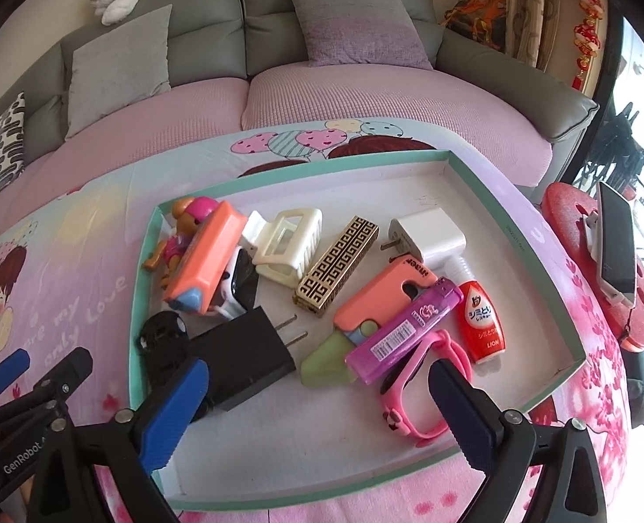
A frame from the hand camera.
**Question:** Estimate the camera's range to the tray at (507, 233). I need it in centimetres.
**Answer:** ~18.9 centimetres.

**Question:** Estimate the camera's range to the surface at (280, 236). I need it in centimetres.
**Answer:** ~18.1 centimetres.

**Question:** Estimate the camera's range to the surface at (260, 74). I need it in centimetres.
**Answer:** ~70.2 centimetres.

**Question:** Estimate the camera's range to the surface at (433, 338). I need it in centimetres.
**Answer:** ~13.8 centimetres.

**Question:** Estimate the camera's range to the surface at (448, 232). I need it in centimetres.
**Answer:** ~17.5 centimetres.

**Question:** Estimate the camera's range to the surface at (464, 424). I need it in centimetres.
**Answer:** ~6.9 centimetres.

